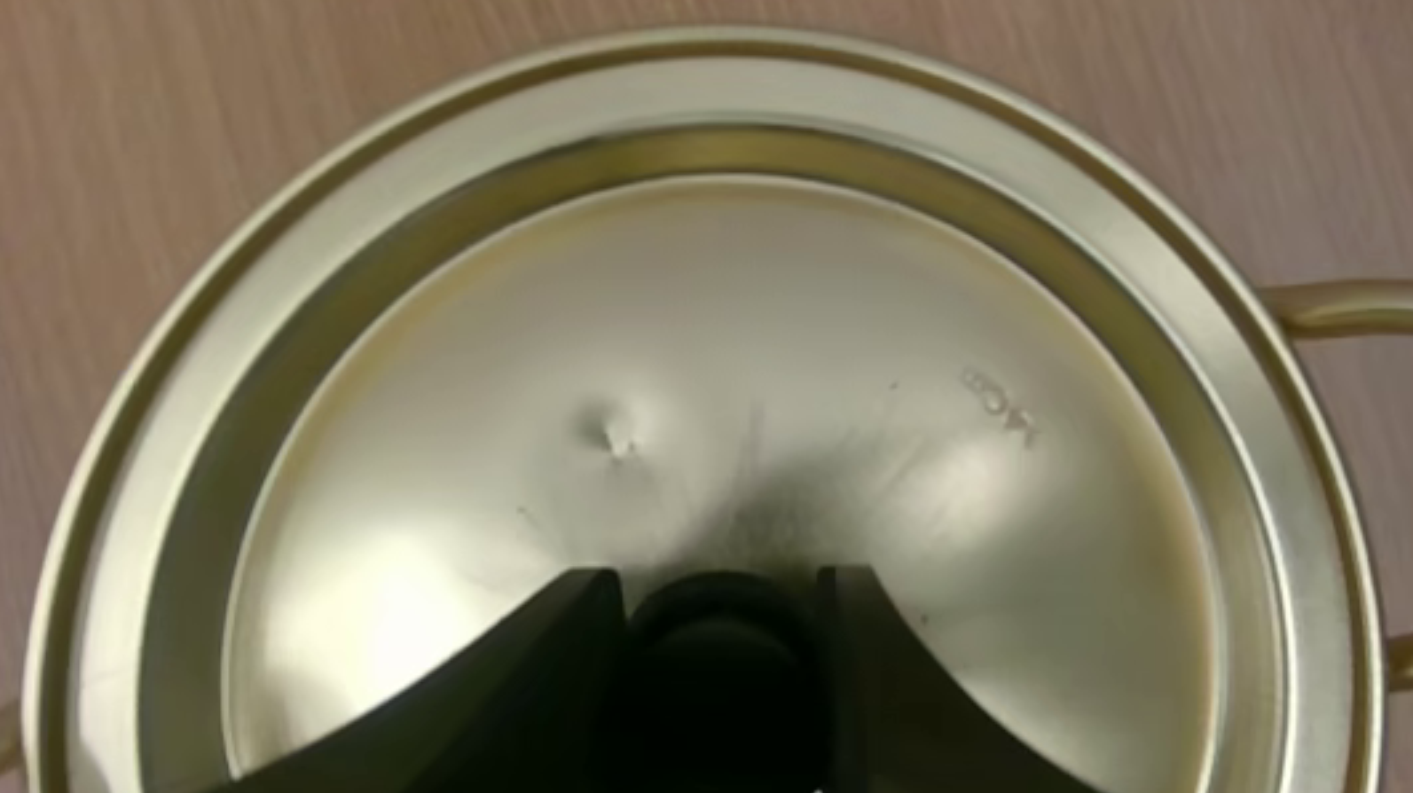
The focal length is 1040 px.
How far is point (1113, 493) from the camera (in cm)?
14.4
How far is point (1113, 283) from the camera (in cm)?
14.2
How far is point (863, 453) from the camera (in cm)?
14.5
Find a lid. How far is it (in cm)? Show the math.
Position in the image: (658, 307)
Edge pixels: (110, 411), (1351, 511)
Apparent size = √((1351 − 110)² + (511 − 411)²) = 1245 px
True size ≈ 16.4 cm
Depth = focal length × true size ÷ apparent size = 1040 × 16.4 ÷ 1245 = 13.7 cm
